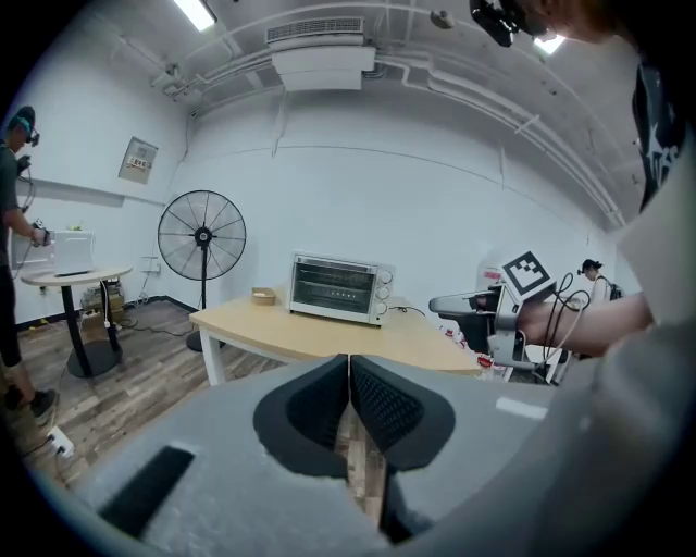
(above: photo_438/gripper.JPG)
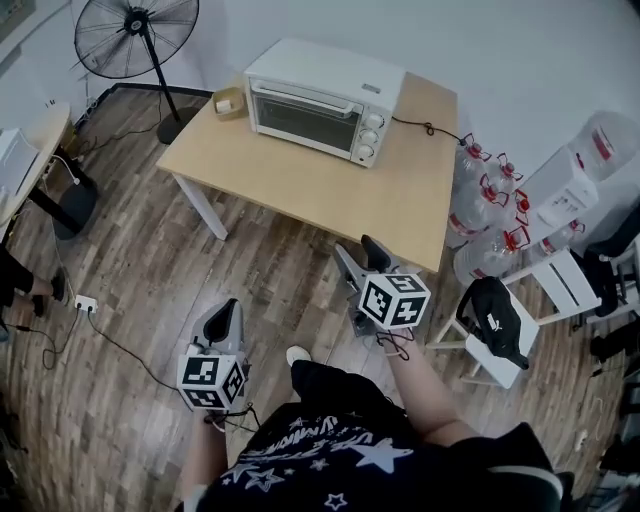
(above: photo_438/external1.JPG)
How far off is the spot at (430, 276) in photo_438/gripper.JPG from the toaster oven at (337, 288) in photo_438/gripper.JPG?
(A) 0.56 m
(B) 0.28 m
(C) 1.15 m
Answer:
(C) 1.15 m
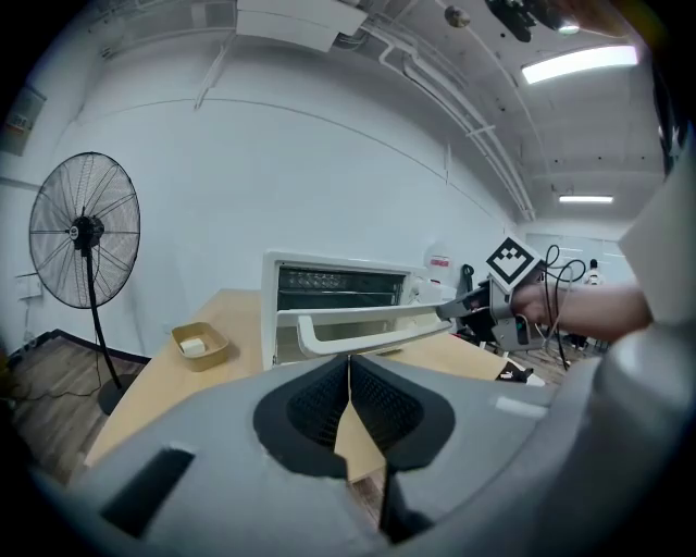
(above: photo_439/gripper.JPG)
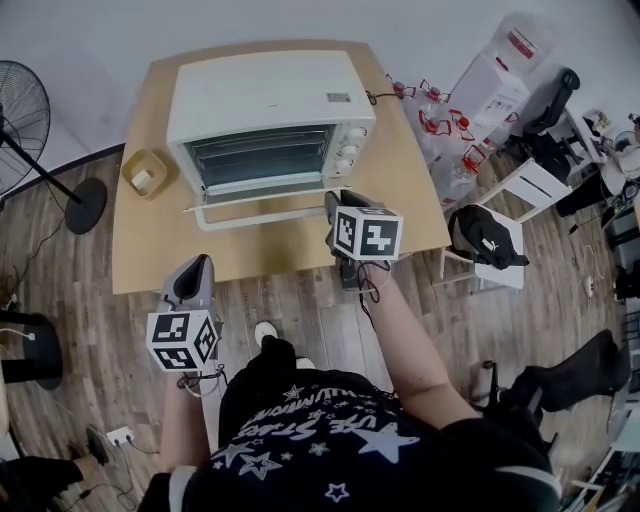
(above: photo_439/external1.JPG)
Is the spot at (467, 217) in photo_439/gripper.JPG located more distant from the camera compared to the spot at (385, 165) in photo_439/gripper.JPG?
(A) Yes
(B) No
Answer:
(A) Yes
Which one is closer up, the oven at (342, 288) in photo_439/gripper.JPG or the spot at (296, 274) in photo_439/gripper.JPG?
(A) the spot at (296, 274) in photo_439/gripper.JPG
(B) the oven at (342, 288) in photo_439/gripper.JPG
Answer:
(A) the spot at (296, 274) in photo_439/gripper.JPG
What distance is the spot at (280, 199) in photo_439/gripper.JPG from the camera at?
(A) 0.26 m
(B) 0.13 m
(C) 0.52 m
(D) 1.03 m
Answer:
(D) 1.03 m
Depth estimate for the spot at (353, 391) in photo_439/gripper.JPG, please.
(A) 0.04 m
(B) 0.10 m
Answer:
(B) 0.10 m
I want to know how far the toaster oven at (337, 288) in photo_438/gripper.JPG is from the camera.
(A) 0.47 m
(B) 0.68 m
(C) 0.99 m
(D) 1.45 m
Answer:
(B) 0.68 m
